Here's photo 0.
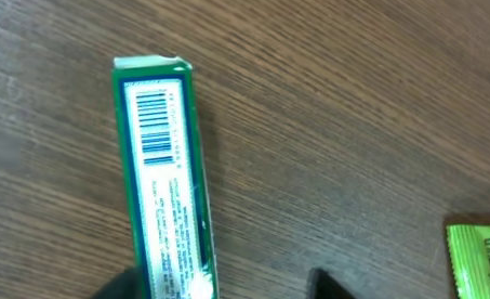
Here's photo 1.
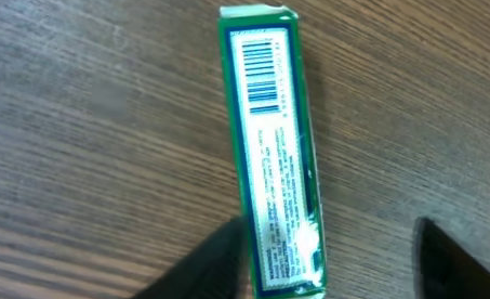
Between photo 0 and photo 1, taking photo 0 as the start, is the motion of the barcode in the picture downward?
no
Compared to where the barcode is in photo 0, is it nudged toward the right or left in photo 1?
right
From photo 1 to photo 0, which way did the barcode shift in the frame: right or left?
left
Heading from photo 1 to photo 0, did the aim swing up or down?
up
